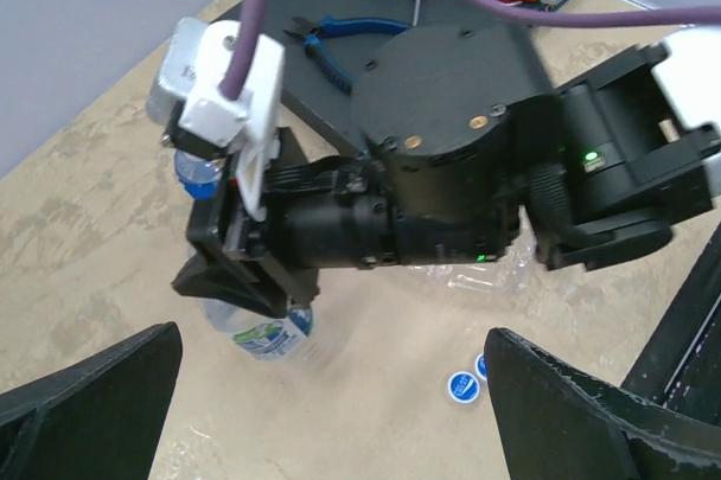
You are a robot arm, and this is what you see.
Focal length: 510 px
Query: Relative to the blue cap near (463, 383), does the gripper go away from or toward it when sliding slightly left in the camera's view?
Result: away from
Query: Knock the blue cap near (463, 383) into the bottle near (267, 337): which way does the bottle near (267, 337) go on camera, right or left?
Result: left
